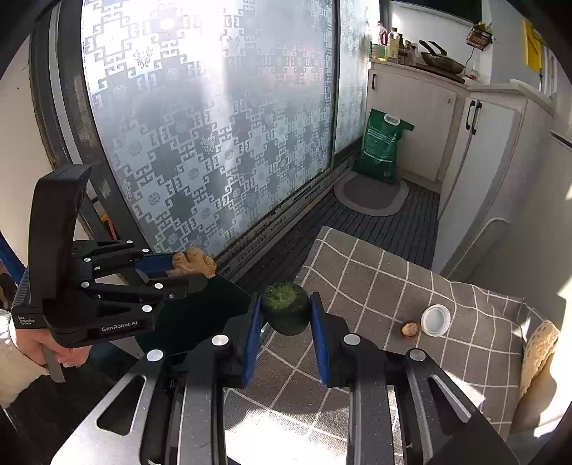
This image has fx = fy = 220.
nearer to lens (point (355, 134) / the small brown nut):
the small brown nut
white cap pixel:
(435, 319)
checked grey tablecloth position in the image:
(375, 286)
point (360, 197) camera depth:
108.4 cm
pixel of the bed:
no bed visible
